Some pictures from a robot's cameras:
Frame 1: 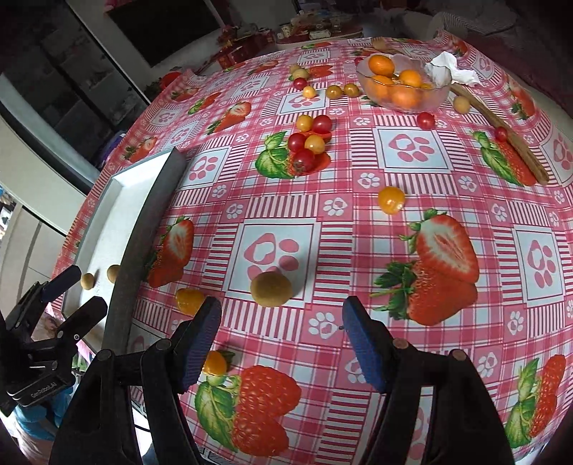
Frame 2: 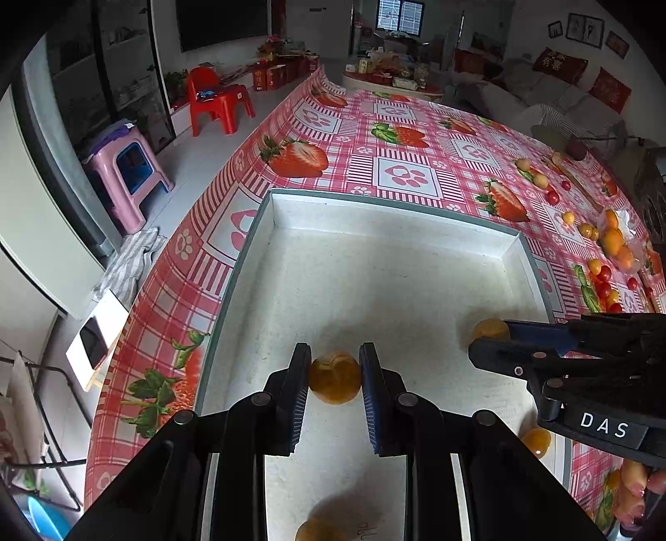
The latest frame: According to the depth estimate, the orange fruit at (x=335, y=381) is 0.10 m from the camera.
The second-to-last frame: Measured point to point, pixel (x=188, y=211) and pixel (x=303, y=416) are 0.23 m apart.
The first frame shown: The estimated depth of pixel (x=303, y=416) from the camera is 0.11 m.
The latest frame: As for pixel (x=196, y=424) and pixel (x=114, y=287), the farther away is pixel (x=114, y=287).
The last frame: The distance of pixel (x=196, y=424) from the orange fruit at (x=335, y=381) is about 0.06 m.
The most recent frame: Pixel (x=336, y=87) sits 0.45 m from the camera.
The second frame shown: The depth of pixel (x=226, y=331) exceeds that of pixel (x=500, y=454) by 0.08 m.
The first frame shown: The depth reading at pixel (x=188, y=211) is 0.24 m.
